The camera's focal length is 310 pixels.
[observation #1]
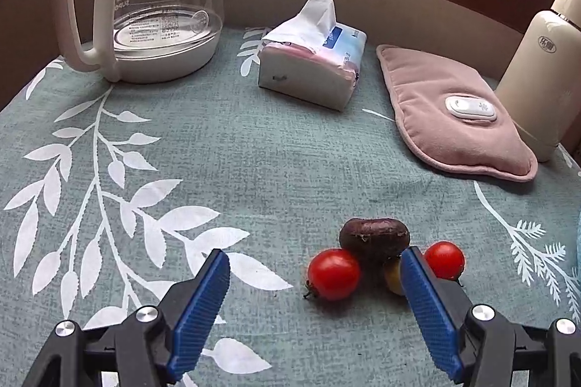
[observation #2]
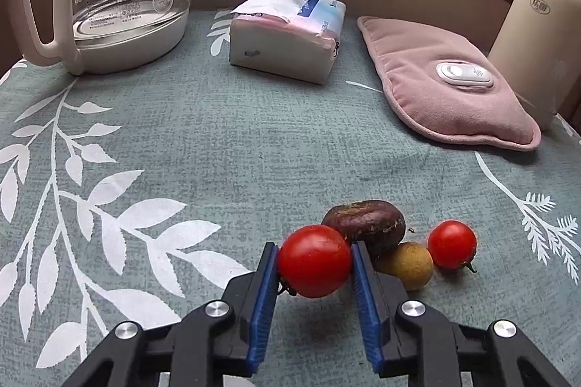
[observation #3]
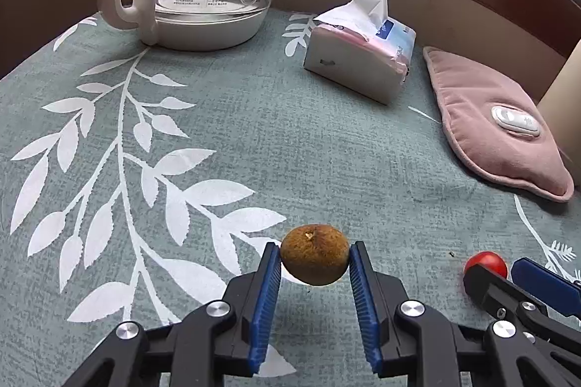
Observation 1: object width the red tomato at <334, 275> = 3 centimeters.
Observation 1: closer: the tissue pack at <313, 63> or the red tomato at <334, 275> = The red tomato.
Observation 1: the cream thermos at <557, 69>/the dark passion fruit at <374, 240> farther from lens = The cream thermos.
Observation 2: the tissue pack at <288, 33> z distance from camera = 23 centimeters.
